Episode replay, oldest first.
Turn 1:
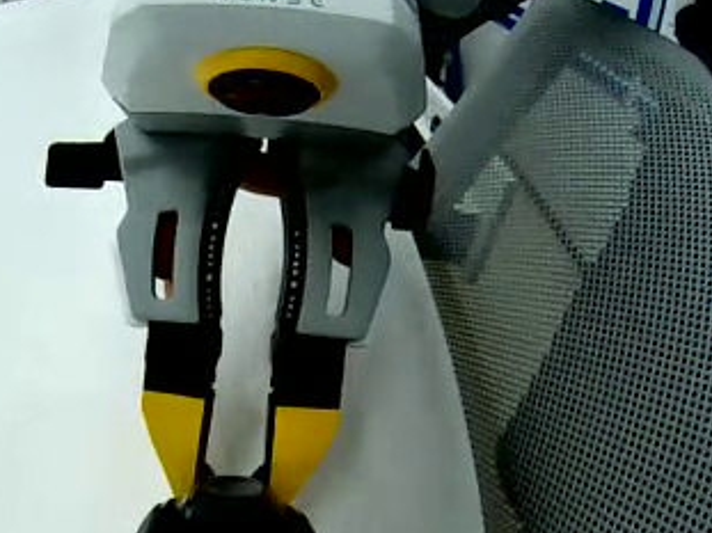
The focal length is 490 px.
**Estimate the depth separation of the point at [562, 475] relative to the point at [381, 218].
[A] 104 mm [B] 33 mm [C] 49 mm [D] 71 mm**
[B]

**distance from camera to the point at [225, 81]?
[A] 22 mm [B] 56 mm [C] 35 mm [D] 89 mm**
[D]

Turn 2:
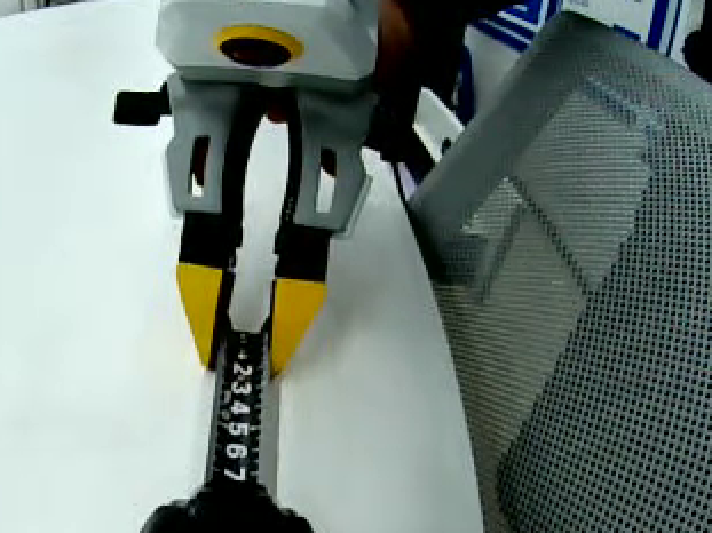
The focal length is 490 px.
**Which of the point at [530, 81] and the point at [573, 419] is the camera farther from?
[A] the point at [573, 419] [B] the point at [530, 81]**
[B]

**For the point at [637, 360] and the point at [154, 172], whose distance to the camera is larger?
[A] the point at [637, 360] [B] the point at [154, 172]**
[B]

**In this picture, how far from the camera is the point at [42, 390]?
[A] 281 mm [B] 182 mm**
[B]

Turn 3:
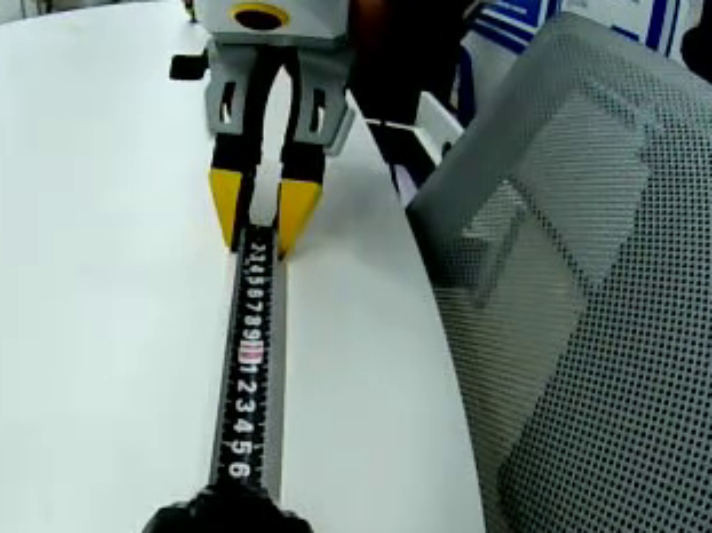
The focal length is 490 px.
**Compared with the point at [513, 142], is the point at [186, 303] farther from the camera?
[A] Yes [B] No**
[B]

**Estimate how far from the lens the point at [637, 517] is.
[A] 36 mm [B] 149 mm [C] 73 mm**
[B]

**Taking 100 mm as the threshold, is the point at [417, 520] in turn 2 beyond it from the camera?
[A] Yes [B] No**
[A]

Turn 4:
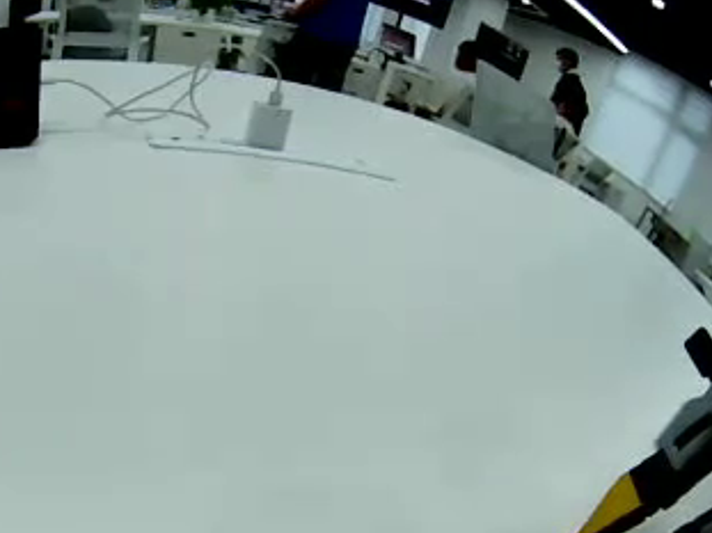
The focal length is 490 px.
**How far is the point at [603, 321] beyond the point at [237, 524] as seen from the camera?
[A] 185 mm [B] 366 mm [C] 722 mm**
[B]

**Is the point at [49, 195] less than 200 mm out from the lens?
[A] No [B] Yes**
[A]

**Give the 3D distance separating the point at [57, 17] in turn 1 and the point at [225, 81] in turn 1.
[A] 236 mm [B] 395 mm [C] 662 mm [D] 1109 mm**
[D]

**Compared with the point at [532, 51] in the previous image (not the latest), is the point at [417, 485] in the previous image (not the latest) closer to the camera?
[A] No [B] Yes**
[B]

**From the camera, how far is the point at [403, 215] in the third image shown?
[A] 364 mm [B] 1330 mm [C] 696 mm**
[A]

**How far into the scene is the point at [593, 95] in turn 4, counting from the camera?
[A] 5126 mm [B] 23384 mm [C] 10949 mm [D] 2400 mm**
[A]

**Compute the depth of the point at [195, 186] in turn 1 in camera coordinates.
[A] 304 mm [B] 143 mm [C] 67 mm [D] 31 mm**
[B]

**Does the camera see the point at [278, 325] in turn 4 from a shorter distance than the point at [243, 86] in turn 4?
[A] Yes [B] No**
[A]

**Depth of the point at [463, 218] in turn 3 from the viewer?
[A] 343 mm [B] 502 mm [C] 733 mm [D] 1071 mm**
[A]

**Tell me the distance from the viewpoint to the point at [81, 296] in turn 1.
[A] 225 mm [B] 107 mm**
[A]

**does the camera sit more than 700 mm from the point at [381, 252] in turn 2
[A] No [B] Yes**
[A]

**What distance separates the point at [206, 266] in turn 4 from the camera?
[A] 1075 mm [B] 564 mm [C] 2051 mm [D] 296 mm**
[D]

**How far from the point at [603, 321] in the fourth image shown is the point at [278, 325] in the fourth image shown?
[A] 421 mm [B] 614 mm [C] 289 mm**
[A]

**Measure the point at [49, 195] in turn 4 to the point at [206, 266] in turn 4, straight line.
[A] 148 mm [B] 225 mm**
[A]

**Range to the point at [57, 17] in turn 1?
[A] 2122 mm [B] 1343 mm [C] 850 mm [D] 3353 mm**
[C]

